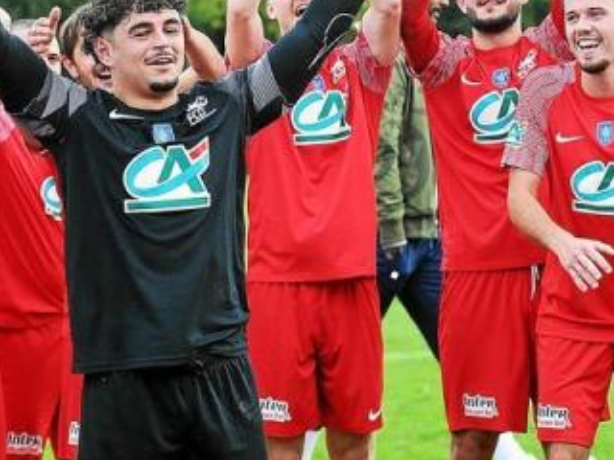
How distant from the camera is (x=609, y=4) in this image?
6.67m

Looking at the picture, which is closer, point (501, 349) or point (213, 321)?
point (213, 321)

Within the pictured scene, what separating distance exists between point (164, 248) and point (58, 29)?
2.85 m

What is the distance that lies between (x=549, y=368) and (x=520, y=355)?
18.5 inches

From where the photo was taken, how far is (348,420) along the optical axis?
7150 millimetres

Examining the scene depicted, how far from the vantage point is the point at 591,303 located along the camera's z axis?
6.70 m

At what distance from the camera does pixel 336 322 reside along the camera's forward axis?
714 centimetres

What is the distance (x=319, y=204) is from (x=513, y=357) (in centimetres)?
108

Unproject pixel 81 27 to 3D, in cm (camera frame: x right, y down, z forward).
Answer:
(-84, -76, 609)

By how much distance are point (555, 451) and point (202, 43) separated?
7.14 ft

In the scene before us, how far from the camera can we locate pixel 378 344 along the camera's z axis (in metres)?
7.25

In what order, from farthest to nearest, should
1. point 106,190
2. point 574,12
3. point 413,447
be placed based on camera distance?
point 413,447
point 574,12
point 106,190

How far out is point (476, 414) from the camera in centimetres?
720

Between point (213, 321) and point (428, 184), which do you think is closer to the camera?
point (213, 321)

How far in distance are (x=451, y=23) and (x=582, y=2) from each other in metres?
45.9

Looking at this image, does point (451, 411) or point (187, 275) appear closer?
point (187, 275)

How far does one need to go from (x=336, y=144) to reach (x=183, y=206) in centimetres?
175

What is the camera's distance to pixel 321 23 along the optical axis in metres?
5.76

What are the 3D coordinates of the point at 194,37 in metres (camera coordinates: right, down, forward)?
(-0.45, -0.77, 6.50)

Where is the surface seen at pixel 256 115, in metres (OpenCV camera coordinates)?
(-0.18, -0.40, 5.79)

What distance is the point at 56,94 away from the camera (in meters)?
5.49

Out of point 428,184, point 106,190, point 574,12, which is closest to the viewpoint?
point 106,190

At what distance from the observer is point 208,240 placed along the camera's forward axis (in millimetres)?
5560
